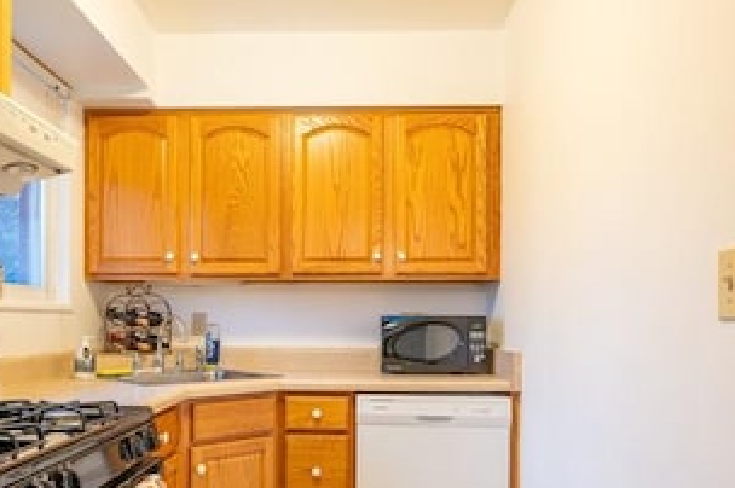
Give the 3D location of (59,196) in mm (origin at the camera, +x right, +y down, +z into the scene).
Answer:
(-1342, -193, 2689)

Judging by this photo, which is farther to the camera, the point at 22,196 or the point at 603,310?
the point at 22,196

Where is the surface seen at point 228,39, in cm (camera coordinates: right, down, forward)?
(-63, -90, 291)

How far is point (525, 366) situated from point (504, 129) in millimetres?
1077

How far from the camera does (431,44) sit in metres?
2.94

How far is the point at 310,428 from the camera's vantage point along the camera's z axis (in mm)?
2393

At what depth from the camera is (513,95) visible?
2712 millimetres

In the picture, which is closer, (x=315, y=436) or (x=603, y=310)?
(x=603, y=310)

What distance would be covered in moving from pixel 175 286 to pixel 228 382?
0.85 meters

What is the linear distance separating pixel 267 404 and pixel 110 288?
1.11 metres

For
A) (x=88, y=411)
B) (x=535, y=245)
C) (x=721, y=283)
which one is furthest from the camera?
(x=535, y=245)

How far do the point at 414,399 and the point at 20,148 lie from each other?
1.63 metres

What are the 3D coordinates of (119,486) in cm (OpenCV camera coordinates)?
(-53, 52, 125)

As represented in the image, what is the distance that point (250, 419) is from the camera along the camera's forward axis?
2.28 meters

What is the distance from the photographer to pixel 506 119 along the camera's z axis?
283cm

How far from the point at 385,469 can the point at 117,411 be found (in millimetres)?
1232

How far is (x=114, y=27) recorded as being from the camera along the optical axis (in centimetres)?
234

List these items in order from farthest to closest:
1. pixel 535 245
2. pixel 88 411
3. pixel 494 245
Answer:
pixel 494 245
pixel 535 245
pixel 88 411

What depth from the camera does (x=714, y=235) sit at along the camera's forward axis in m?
1.13

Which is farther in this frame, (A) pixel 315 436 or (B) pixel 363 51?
(B) pixel 363 51

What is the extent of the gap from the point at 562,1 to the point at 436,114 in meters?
0.90

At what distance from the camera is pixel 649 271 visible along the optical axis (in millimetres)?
1361

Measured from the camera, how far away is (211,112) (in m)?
2.86
